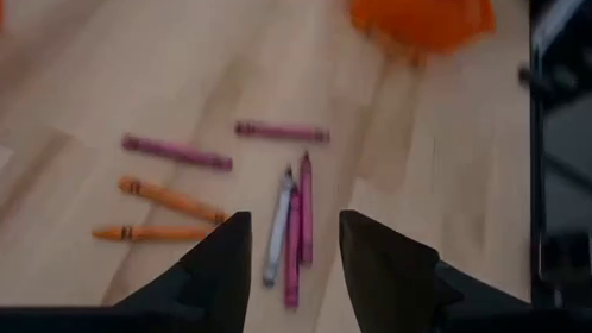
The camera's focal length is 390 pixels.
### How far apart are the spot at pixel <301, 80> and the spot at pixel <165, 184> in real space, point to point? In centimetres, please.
The straight-line distance between the spot at pixel <301, 80> and the spot at pixel <165, 184> is 15.8 centimetres.

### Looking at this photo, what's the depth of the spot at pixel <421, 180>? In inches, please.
The spot at pixel <421, 180> has a depth from the camera of 14.4 inches.

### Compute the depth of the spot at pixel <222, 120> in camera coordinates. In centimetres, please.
The depth of the spot at pixel <222, 120> is 30.4 centimetres.

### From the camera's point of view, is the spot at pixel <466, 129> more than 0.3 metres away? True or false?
true

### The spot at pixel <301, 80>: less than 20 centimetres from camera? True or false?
false

